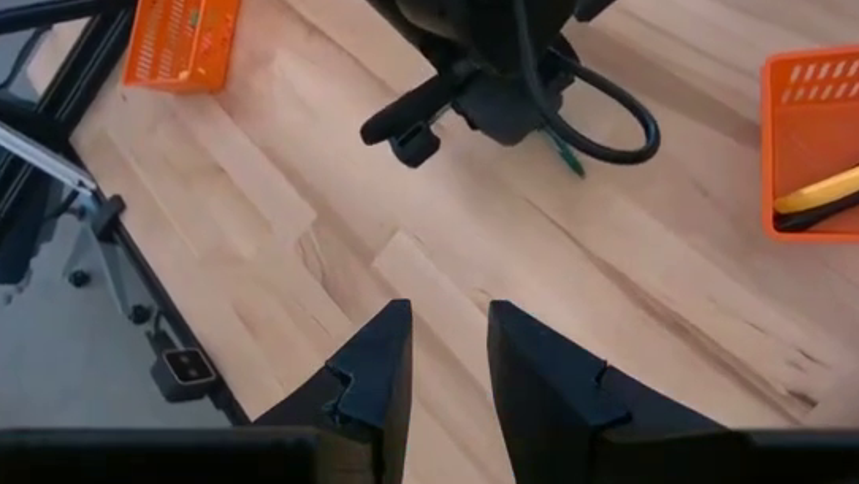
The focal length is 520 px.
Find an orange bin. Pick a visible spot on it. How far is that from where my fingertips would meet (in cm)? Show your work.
Where the fingertips would meet: pixel (457, 318), depth ≈ 10.9 cm
Orange bin: pixel (190, 67), depth ≈ 54.9 cm
Forward = object depth - fingertip depth = 54.9 - 10.9 = 44.0 cm
Right of the fingertips ≈ -24.2 cm
Down from the fingertips ≈ -19.3 cm
Straight-line distance = √(forward² + right² + down²) = √(44.0² + (-24.2)² + (-19.3)²) = 53.8 cm
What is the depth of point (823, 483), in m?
0.04
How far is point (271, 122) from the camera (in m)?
0.55
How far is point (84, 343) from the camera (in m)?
1.87
